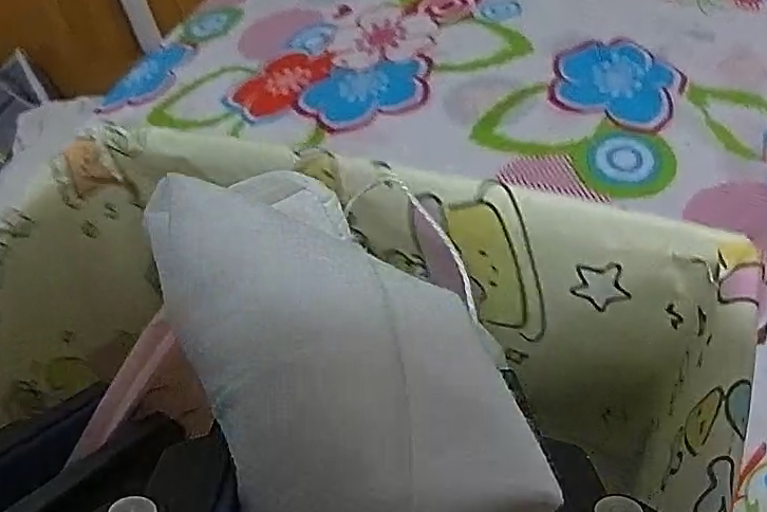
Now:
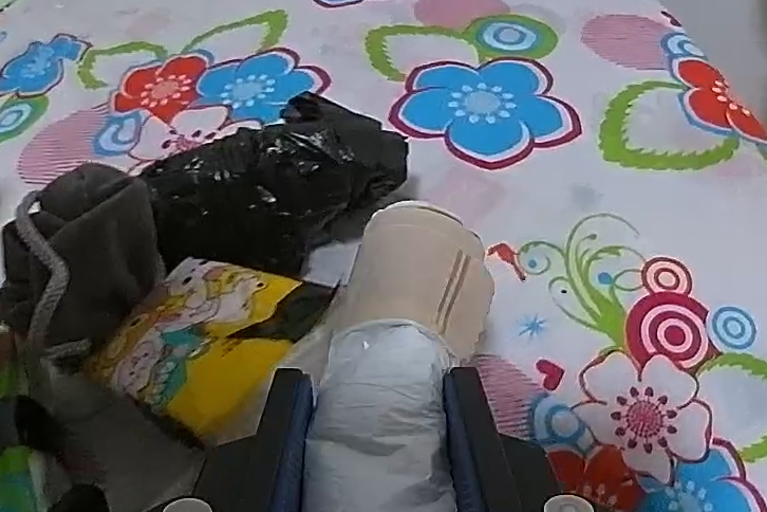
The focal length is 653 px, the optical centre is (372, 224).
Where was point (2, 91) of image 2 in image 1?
[580, 105]
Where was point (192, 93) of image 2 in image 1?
out of view
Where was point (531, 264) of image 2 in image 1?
out of view
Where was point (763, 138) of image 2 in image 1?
out of view
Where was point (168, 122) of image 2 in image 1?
out of view
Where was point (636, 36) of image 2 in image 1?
out of view
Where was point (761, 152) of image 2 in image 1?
out of view
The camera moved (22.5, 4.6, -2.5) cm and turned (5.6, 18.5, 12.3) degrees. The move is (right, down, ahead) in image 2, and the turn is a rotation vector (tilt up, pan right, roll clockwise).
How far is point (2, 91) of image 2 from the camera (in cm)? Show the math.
In image 1: (580, 105)
Lens distortion: too large to triangulate
Estimated depth ≈ 36.2 cm
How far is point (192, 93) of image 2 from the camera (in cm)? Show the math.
In image 1: out of view, so can't triangulate
Estimated depth ≈ 31.9 cm
